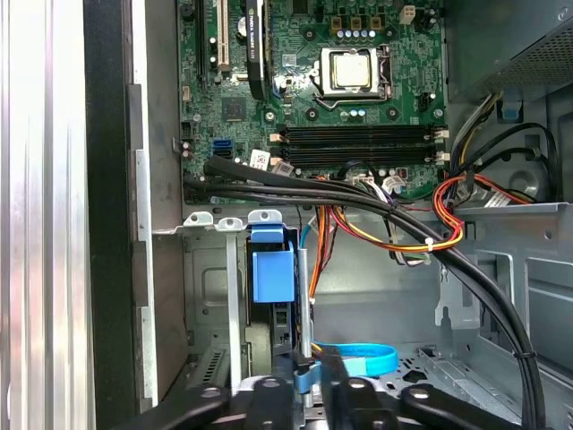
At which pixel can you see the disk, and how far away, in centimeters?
(271, 273), 18.2 centimeters

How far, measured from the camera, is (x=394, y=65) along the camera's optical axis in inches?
12.93

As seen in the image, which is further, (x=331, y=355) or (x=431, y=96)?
(x=431, y=96)

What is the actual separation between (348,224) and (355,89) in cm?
13.8

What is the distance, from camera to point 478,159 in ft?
1.063

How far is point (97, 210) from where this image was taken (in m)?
0.162

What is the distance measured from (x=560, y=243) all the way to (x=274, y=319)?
170 millimetres

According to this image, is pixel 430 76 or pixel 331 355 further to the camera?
pixel 430 76

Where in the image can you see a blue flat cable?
[362, 362]

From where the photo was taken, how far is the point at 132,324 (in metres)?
0.165

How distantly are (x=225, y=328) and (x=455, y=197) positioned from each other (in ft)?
0.797

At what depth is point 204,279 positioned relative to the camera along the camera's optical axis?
33.3 centimetres

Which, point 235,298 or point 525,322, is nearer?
point 235,298

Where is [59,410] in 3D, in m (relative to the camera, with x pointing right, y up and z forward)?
(-0.217, -0.183, 0.334)

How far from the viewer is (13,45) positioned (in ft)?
1.094

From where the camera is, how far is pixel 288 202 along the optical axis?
255mm

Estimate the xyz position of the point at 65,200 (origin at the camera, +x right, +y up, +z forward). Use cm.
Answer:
(-21.0, 1.8, 33.3)

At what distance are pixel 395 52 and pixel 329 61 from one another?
64mm

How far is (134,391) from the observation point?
0.164m
